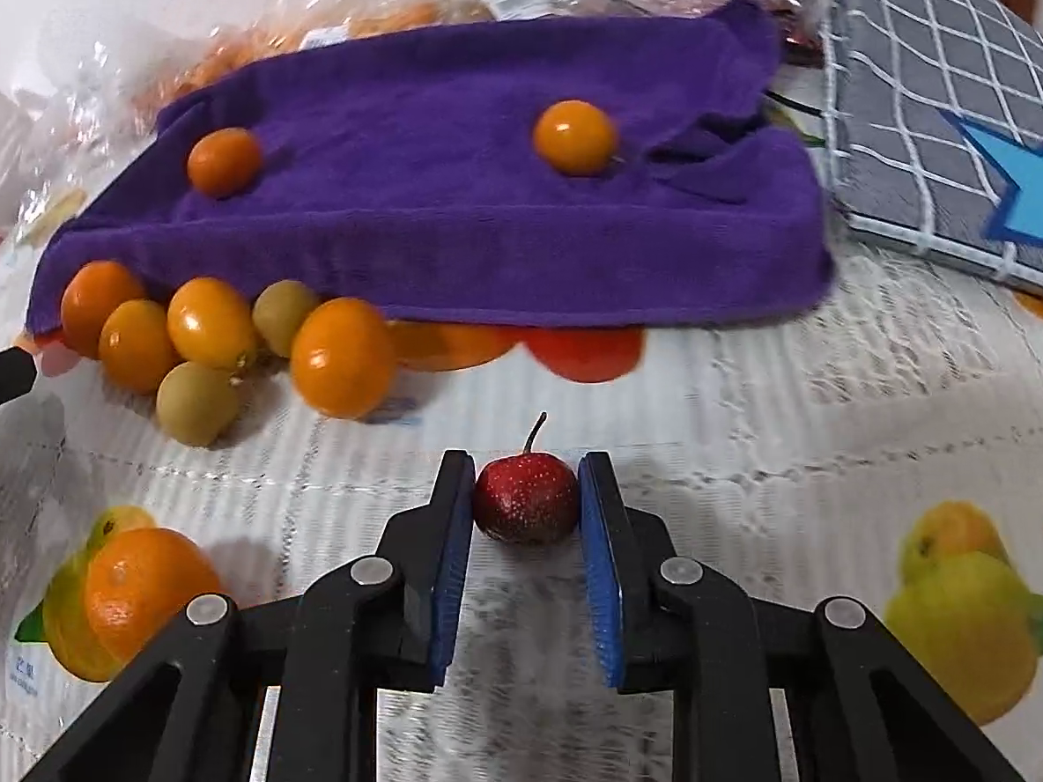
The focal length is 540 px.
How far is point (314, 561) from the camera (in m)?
0.127
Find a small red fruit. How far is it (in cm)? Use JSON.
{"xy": [527, 495], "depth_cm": 10.7}
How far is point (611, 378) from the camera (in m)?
0.157
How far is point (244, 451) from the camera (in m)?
0.153
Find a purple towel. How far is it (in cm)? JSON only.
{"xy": [405, 189], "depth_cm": 23.2}
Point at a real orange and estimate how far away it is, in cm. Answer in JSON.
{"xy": [145, 575], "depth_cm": 9.6}
